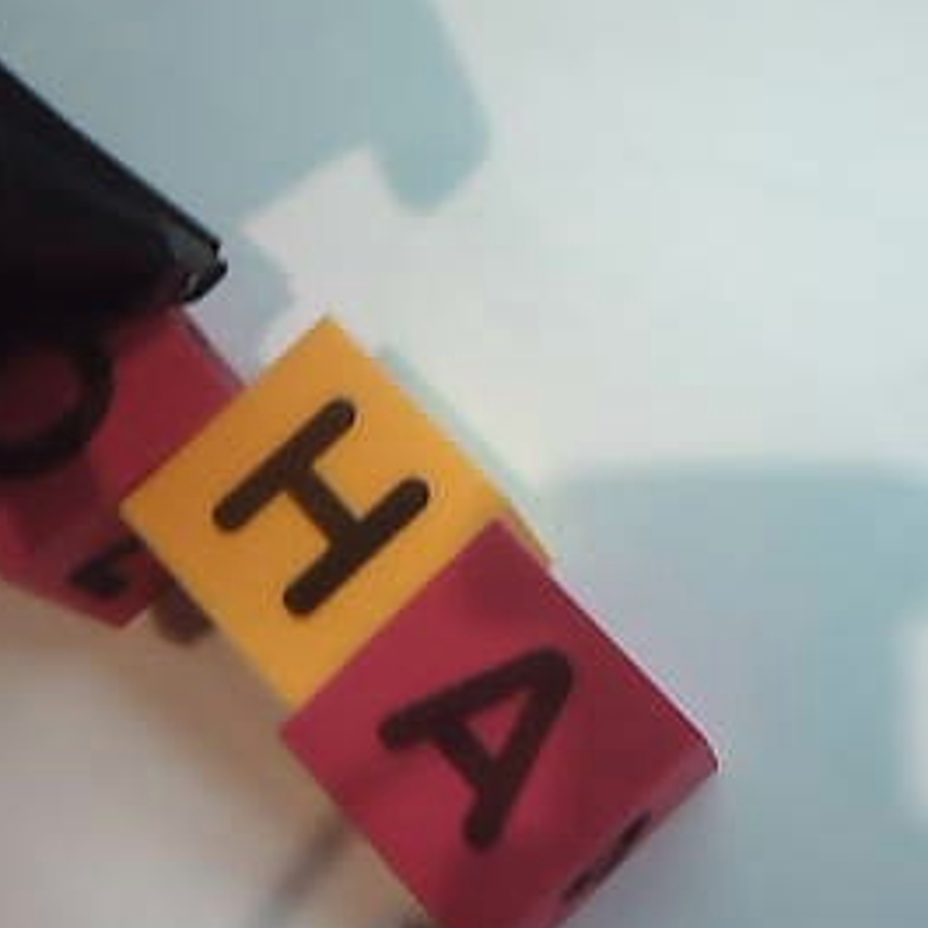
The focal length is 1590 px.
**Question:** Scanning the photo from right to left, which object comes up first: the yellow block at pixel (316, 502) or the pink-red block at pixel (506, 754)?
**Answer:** the pink-red block

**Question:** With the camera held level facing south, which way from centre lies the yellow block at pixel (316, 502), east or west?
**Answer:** east

